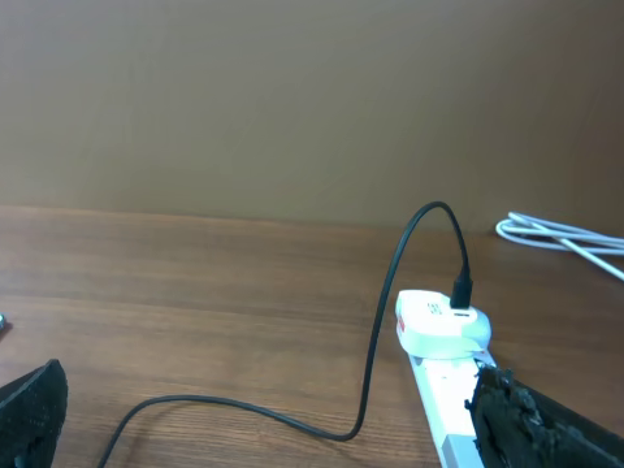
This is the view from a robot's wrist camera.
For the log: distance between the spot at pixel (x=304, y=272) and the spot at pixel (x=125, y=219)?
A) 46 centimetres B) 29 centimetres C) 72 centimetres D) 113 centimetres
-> B
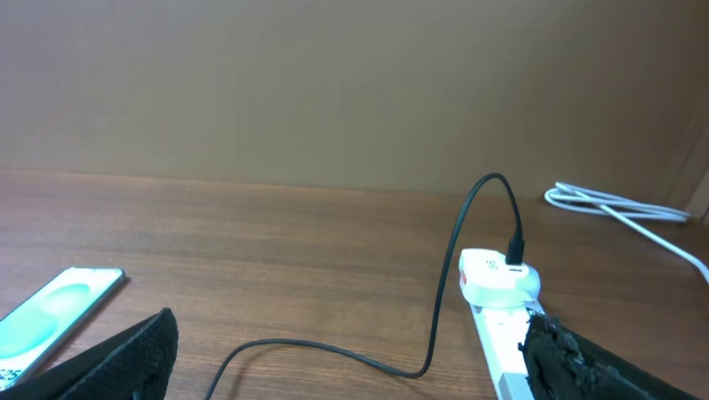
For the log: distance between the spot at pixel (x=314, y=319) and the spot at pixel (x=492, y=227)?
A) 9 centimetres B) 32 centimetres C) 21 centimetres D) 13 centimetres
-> B
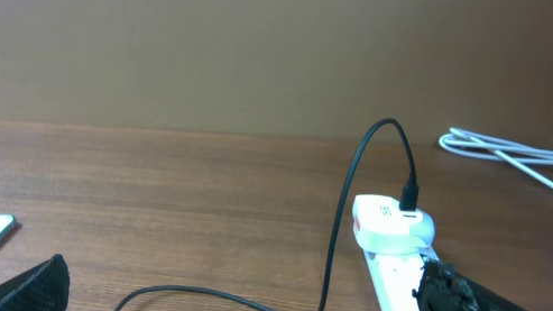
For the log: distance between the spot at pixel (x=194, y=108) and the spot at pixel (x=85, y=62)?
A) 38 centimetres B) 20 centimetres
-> B
